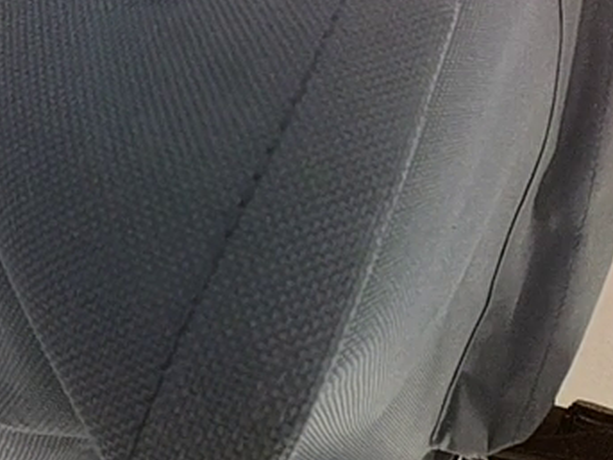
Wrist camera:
Operator: What is the distance between the camera and the spot at (88, 287) in metres? Return JSON.
Robot: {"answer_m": 0.079}
Operator: What is the distance between the camera and the spot at (188, 281) in metres? Return JSON.
Robot: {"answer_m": 0.078}
Operator: What is the distance between the camera and the spot at (6, 170) in metres? Return JSON.
Robot: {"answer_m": 0.087}
Operator: What is the distance between the camera and the spot at (394, 434) in metres? Return JSON.
Robot: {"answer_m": 0.209}
Operator: What is the distance between the camera and the spot at (579, 79) in metres? Return JSON.
Robot: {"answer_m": 0.210}
Operator: What is the distance between the camera and the spot at (367, 240) in metres? Return JSON.
Robot: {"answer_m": 0.082}
